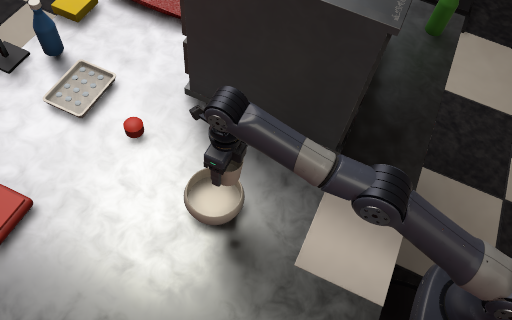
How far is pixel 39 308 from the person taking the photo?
1006 millimetres

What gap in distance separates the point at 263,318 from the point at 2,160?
82.4 cm

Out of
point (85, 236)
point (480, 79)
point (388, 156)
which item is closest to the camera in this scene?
point (85, 236)

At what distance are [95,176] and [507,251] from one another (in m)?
1.937

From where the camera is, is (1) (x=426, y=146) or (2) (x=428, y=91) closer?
(1) (x=426, y=146)

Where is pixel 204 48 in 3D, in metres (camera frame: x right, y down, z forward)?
(-0.138, -0.299, 1.162)

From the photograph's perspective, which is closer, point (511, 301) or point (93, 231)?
point (511, 301)

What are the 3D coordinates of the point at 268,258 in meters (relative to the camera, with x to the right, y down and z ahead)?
(0.032, 0.253, 1.116)

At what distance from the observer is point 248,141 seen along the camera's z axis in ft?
2.656

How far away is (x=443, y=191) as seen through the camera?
88.63 inches

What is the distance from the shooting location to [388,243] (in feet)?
3.816

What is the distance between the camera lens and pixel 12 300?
1.010 meters

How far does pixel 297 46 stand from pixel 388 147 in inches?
19.55

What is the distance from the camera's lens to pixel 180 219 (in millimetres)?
1150

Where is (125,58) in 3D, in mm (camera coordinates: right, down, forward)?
(-429, -333, 1426)

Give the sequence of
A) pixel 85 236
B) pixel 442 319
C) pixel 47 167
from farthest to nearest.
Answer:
pixel 47 167 → pixel 85 236 → pixel 442 319

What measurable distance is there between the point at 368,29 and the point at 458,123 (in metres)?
1.851

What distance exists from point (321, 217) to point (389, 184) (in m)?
0.422

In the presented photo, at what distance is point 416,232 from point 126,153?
0.811 metres

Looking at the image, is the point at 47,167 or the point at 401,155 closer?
the point at 47,167

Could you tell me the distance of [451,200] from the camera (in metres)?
2.227

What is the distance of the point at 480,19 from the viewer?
3002 millimetres

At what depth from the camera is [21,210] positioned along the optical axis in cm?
109.6
